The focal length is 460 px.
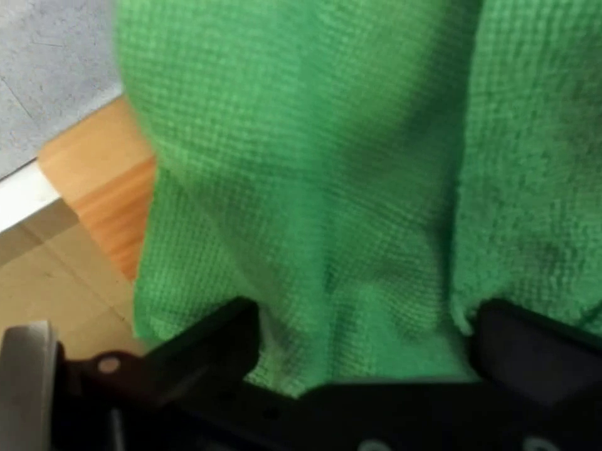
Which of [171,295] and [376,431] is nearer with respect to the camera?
[376,431]

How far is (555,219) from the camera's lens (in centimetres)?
11.1

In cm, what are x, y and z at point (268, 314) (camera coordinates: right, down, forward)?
(-0.9, 2.3, 11.9)

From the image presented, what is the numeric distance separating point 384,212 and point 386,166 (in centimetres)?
1.2

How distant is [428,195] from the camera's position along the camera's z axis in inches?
4.42

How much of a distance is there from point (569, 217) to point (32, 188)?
13.2 centimetres

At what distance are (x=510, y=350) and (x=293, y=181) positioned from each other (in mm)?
72

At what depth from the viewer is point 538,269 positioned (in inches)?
4.66

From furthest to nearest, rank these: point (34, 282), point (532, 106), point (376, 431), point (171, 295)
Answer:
1. point (34, 282)
2. point (171, 295)
3. point (532, 106)
4. point (376, 431)

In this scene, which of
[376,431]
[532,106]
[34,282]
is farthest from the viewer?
[34,282]

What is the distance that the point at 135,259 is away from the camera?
0.406 ft

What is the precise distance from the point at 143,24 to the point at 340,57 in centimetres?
3.9

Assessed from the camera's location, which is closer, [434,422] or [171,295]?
[434,422]

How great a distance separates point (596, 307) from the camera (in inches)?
5.00

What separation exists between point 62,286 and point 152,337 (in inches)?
5.09

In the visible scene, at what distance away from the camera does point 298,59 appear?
0.299 ft

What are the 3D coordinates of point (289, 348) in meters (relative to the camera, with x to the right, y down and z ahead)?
(-0.003, 0.032, 0.120)

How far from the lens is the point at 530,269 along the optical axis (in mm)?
119

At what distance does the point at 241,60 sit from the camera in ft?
0.284

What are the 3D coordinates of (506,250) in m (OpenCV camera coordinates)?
(0.050, 0.006, 0.116)

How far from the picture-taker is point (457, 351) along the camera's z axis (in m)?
0.099

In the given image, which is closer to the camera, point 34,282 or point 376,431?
point 376,431

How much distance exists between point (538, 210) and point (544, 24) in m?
0.041
